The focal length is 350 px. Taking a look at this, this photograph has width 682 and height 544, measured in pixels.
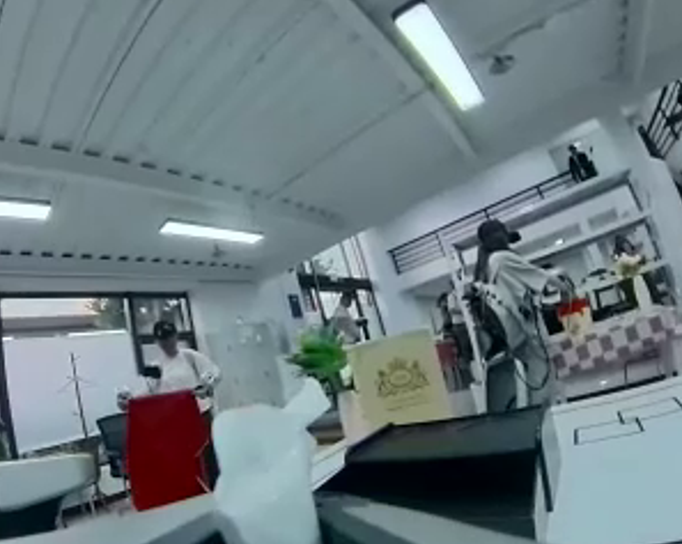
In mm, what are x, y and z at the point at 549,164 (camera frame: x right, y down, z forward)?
(4477, -2338, 7017)

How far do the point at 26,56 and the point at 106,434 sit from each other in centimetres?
325.5

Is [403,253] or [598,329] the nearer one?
[598,329]

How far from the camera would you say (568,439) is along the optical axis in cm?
45.2

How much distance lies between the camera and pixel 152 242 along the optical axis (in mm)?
3934

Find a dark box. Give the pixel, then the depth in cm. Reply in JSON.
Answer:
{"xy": [458, 434], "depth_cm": 42.1}

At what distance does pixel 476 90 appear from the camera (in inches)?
96.38

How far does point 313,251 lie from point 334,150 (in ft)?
6.874

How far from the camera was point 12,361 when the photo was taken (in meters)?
2.780

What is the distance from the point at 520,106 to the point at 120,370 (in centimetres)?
565.5

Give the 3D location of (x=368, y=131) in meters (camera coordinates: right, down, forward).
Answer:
(0.285, -1.339, 3.282)

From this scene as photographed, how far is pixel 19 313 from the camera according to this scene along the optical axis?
304.0 cm

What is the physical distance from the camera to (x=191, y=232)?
318.6 cm

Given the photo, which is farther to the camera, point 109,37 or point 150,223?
point 150,223

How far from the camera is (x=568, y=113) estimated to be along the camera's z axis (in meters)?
3.572

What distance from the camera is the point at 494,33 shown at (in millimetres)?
2427

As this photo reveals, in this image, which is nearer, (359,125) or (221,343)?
(359,125)

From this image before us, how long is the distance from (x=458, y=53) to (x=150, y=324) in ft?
15.376
